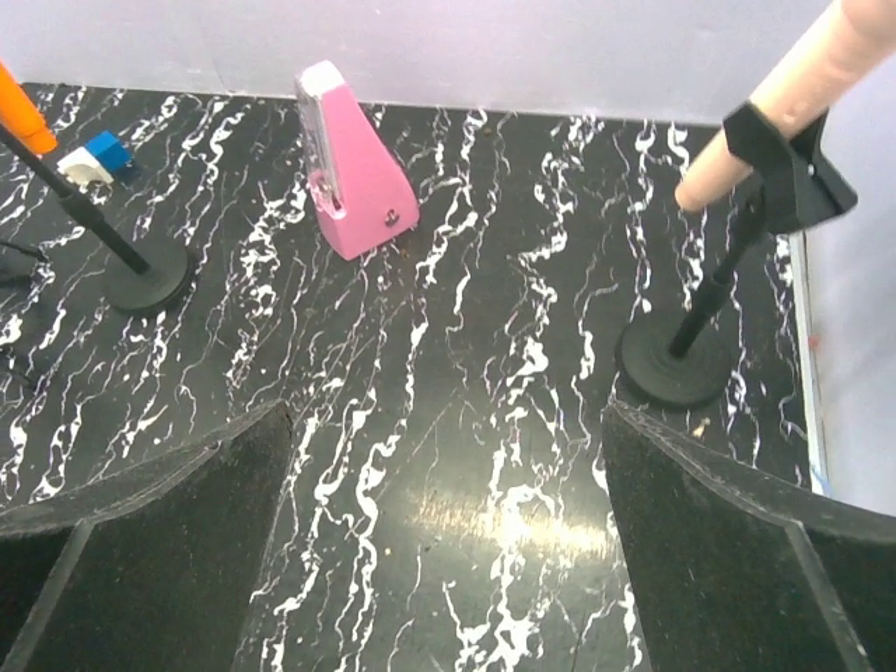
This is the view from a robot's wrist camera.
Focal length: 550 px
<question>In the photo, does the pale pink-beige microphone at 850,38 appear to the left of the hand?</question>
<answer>Nope.</answer>
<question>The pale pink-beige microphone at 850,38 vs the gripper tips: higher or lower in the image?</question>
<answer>Higher.</answer>
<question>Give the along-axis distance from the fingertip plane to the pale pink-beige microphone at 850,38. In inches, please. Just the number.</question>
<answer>6.9</answer>
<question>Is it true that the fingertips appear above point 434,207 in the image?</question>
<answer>Nope.</answer>
